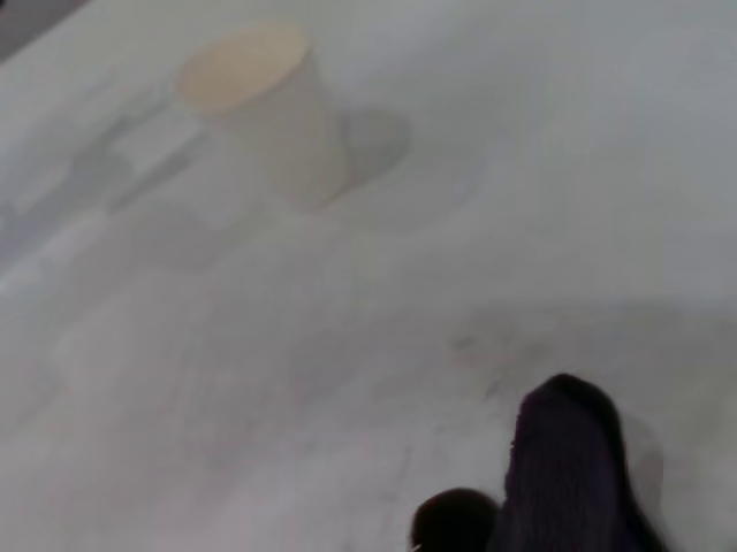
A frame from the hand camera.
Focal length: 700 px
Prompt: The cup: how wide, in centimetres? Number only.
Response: 5.5

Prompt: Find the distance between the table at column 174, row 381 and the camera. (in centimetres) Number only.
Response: 34.1

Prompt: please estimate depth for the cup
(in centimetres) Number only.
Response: 32.2

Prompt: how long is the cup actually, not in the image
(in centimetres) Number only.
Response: 9.2

